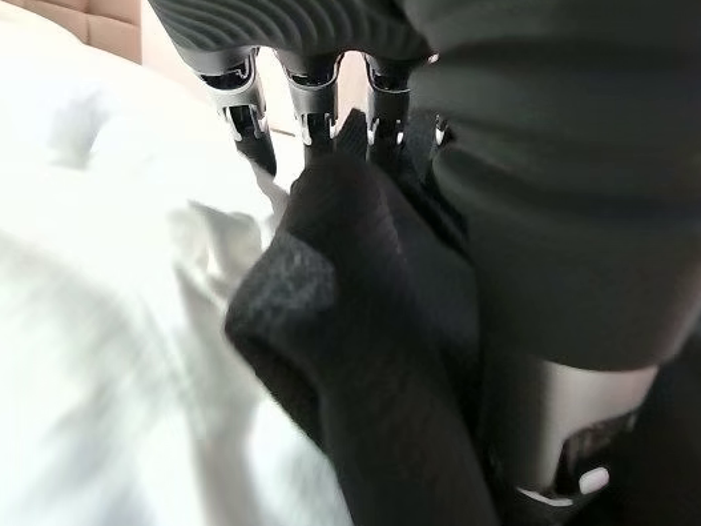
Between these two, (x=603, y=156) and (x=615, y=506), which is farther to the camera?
(x=615, y=506)

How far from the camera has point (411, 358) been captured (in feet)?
0.248

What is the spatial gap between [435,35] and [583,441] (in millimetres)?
69

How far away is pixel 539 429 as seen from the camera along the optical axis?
0.071 m

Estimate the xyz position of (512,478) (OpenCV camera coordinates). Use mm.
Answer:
(30, 40, 77)

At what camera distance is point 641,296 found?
0.057 metres

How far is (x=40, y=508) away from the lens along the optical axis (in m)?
0.092

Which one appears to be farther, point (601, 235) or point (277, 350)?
point (277, 350)

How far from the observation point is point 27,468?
96 millimetres

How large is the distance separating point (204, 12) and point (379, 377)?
7.8cm

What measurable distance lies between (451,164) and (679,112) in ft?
0.089

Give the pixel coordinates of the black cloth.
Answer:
(361, 302)

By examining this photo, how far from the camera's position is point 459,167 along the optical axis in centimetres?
6.3

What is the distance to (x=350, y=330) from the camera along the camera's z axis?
0.253 feet

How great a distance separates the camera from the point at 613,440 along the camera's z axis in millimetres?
72

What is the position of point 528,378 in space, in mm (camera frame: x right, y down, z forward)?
(29, 19, 69)

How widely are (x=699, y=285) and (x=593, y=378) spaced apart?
0.77 inches
